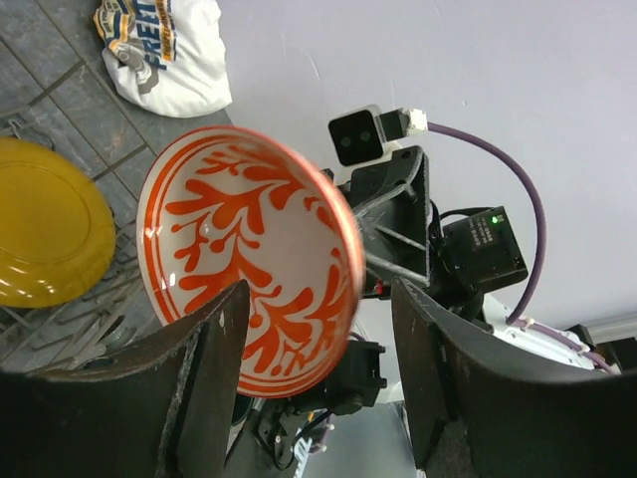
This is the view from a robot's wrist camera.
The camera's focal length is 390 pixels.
Keeping the plate at (56, 219) where it is, which way must the orange-patterned bowl at (235, 206) be moved to reach it, right or left?
left
The plate at (56, 219) doesn't move, so does the orange-patterned bowl at (235, 206) have to travel farther from the camera or closer to the camera to get to it?
farther
